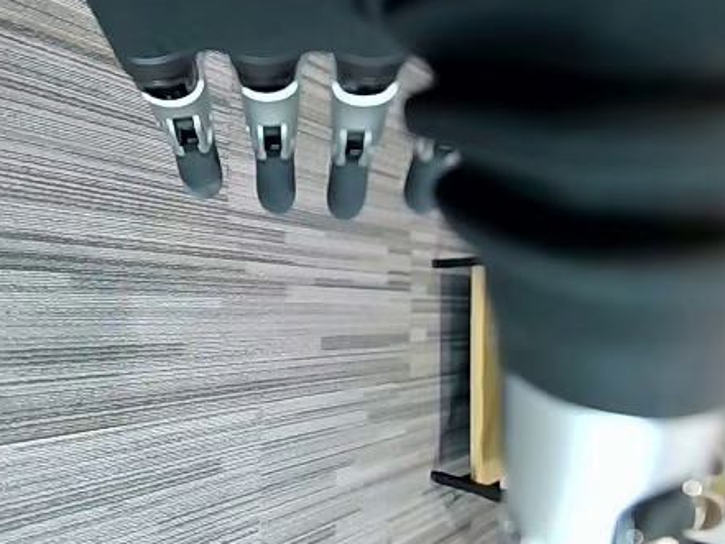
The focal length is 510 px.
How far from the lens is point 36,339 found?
568 mm

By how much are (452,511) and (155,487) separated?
0.87m

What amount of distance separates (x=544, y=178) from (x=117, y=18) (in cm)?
7.0

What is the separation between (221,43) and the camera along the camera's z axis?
8.5 centimetres

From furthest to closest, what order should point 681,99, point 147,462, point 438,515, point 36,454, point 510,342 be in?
point 438,515
point 147,462
point 36,454
point 510,342
point 681,99

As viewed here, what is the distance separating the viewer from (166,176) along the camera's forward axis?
0.70 meters

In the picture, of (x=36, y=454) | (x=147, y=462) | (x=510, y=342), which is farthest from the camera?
(x=147, y=462)

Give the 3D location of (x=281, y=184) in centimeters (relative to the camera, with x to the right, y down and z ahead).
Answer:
(-2.8, -3.0, 17.5)

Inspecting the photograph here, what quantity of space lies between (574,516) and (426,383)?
1152 millimetres

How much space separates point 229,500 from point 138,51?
0.81m

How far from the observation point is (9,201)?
1.791 feet

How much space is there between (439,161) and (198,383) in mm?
706

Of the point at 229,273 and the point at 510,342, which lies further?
the point at 229,273

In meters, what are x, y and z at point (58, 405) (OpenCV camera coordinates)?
(-0.357, 0.156, 0.586)

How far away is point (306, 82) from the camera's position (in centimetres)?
90.2

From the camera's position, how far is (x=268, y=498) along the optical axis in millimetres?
835

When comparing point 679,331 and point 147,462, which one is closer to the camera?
point 679,331

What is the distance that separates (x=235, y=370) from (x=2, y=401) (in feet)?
1.03

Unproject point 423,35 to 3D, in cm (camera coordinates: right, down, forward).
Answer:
(0.7, -2.8, 6.3)

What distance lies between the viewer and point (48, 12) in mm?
576

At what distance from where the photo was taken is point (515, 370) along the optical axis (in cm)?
7.4

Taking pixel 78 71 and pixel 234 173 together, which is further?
pixel 234 173

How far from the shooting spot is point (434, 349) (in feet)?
4.06
